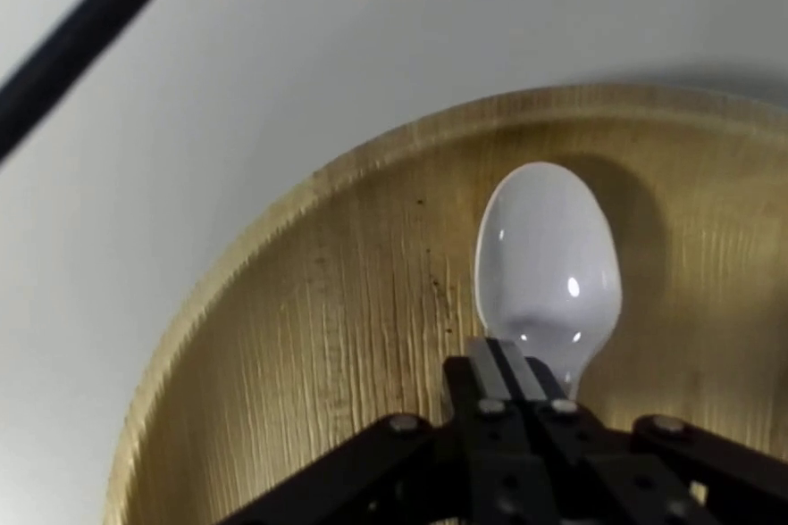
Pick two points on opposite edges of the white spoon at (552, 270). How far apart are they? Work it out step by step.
Actual span ≈ 4.5 cm
Edges: (479, 227), (620, 311)
Span in pixels = √((620 − 479)² + (311 − 227)²) = 164 px
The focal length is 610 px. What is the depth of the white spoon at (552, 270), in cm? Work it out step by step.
Distance from the camera = focal length × actual span / span in pixels = 610 × 4.5 / 164 = 16.7 cm
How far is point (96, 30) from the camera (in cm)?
20.3
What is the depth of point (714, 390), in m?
0.170
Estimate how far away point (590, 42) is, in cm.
18.1
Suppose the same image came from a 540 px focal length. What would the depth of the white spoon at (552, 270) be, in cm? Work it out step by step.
Distance from the camera = focal length × actual span / span in pixels = 540 × 4.5 / 164 = 14.8 cm
